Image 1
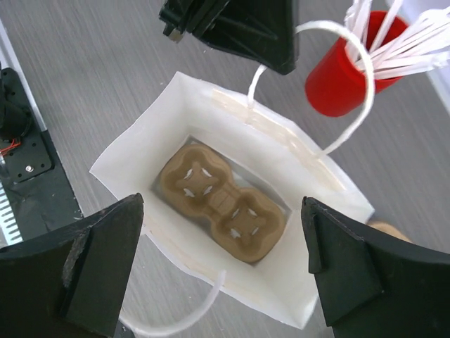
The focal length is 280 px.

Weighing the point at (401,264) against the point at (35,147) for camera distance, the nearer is the point at (401,264).
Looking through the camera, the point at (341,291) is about 3.8 inches away.
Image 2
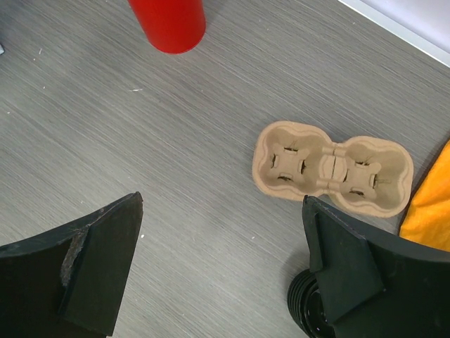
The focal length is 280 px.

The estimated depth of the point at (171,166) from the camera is 17.5 inches.
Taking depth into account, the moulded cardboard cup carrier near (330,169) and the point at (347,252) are 11.6 inches apart.
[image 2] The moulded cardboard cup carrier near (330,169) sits 14.6 inches from the camera.
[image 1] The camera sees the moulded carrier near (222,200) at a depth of 17.7 inches.
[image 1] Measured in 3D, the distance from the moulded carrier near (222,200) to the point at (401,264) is 15.3 inches.
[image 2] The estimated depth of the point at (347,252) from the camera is 3.7 inches.
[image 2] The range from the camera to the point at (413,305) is 2.5 inches.
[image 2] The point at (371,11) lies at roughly 18.4 inches from the camera.
